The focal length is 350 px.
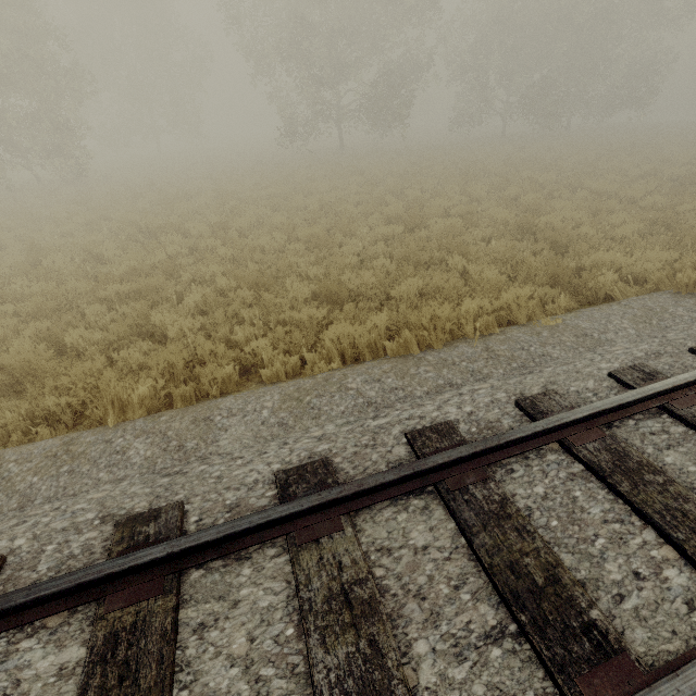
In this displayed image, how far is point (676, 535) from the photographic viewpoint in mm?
2359

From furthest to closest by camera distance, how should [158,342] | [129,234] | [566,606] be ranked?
[129,234]
[158,342]
[566,606]

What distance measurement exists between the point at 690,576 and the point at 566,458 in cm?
97

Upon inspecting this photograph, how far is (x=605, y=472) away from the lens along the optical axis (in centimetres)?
279

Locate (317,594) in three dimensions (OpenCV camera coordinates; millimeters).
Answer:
(-195, 1550, 2189)

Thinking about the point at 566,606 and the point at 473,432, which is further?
the point at 473,432

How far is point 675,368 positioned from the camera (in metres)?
3.89

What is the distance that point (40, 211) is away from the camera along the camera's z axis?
49.0 ft

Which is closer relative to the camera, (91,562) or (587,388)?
(91,562)

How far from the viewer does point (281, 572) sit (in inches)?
92.8

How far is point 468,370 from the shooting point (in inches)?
169

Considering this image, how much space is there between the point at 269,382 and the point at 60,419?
275 cm

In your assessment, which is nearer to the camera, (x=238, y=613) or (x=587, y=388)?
(x=238, y=613)

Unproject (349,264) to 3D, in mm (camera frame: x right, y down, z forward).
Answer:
(37, -1883, 7875)

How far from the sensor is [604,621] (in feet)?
6.55

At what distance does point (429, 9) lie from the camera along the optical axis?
23.6 meters

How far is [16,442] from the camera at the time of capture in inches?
158

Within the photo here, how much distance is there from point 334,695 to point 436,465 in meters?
1.49

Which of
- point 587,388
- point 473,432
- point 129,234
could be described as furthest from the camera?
point 129,234

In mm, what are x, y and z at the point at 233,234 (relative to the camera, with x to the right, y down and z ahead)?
(-3451, -3419, 10469)

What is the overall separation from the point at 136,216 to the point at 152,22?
2877 cm

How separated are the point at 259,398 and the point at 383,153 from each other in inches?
1027

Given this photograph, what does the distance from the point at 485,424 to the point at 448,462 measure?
2.65ft
